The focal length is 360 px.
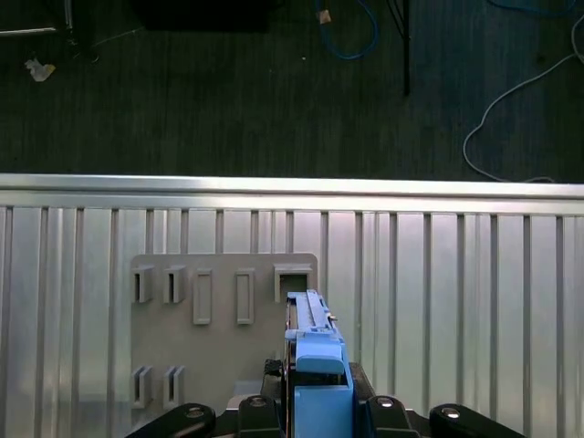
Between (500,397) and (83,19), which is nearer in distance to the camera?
(500,397)

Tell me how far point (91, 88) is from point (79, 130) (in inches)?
5.90

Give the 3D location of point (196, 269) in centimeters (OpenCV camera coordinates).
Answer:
(-10.5, 5.1, 39.7)

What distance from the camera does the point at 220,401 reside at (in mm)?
401

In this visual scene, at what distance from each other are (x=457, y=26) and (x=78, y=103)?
4.424 ft

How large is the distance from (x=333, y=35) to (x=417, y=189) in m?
1.028

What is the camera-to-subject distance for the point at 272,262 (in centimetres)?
40.4

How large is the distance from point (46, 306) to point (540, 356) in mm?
571

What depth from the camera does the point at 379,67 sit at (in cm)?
124.6

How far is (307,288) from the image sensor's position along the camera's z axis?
402mm

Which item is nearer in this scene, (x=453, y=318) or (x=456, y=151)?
(x=453, y=318)

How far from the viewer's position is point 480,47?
49.67 inches

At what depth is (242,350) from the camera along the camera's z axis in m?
0.401

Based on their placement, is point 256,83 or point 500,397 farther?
point 256,83

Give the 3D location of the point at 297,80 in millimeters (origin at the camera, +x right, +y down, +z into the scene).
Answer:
(19, -491, 1238)

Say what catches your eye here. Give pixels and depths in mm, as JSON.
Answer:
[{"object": "grey fixture plate", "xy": [224, 338], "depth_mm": 400}, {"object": "disk", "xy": [313, 334], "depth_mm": 148}]

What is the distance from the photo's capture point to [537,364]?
16.42 inches

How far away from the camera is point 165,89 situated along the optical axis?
123.0 centimetres
